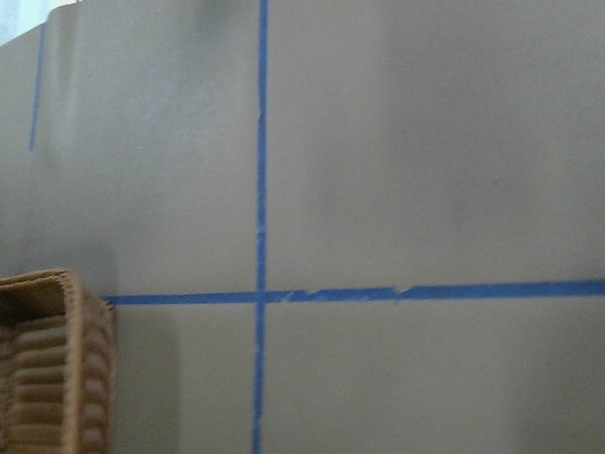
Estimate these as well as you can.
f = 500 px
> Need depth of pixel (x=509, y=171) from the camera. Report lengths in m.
~0.352 m
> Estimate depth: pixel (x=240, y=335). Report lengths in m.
~0.455 m
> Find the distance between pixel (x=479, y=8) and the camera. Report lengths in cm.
~38.2 cm
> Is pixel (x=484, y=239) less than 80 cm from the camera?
Yes
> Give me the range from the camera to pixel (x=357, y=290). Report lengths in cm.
~40.0 cm
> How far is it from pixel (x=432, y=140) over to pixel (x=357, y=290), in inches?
~5.1 in
